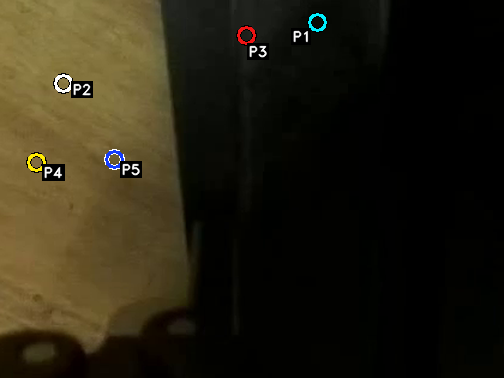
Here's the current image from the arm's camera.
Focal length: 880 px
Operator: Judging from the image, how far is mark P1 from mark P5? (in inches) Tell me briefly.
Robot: That's roughly 4.0 in.
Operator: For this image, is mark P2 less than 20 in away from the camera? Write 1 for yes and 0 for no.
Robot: 1
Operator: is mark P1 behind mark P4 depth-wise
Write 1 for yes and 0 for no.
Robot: 0
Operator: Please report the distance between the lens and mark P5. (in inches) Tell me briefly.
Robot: I'd estimate 9.1 in.
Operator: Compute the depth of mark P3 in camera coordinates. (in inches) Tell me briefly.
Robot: Its depth is about 5.6 in.
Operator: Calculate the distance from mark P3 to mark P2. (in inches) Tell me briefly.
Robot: I get 3.7 in.
